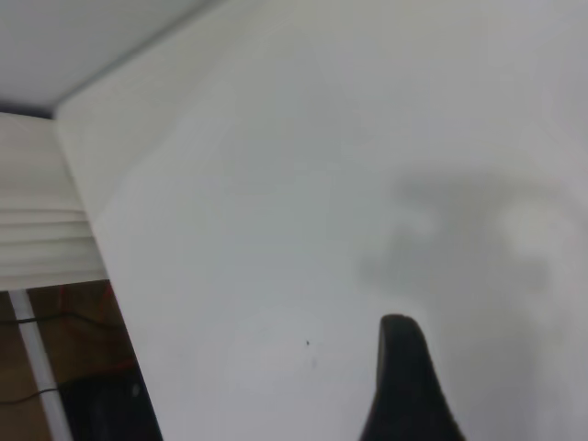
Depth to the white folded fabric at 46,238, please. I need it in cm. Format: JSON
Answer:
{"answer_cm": 82.5}
